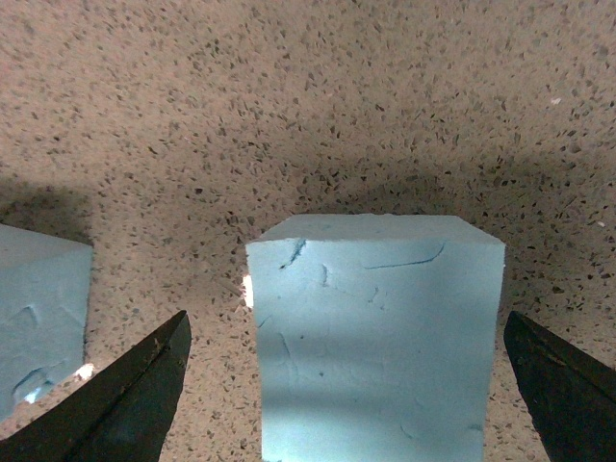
What is the Euclidean distance from the gripper fingertips to the block near (377, 305)?
Answer: 2.0 centimeters
